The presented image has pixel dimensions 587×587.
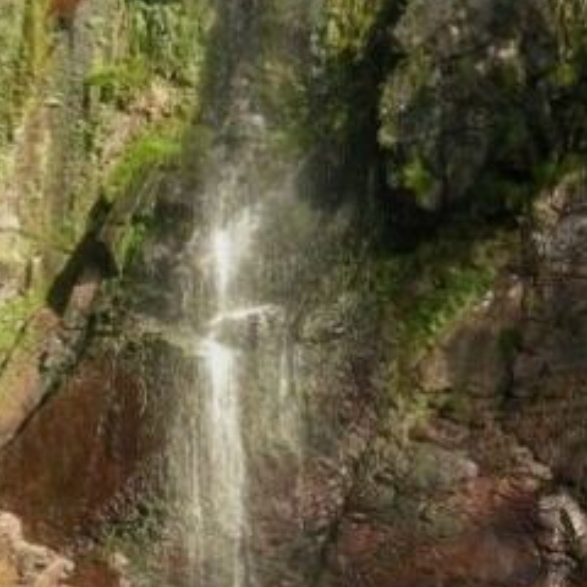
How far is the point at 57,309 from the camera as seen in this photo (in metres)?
17.3

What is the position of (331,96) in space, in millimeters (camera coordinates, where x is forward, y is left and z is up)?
(17827, -368, 1910)

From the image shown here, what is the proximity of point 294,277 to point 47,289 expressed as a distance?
245 cm

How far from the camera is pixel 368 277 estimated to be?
55.4ft

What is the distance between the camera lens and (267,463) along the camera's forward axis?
1628cm

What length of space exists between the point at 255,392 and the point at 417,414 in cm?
146

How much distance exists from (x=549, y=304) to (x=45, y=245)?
16.4 feet

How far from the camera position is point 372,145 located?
17410mm

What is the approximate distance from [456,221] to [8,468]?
4.59m

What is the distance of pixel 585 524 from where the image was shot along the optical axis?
15.4m

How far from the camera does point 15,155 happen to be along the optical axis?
18.4m

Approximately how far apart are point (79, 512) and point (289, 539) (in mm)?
1834

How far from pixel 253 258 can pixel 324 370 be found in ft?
4.54

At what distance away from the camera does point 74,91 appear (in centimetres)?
1853

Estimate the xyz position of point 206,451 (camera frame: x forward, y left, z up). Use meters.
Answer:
(16.29, 0.76, -1.38)

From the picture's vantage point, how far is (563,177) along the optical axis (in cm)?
1672

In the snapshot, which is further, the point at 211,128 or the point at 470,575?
the point at 211,128

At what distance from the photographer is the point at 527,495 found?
15.6m

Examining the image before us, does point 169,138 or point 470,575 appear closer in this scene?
point 470,575

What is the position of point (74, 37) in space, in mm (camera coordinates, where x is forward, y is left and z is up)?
(18728, 2242, 2616)
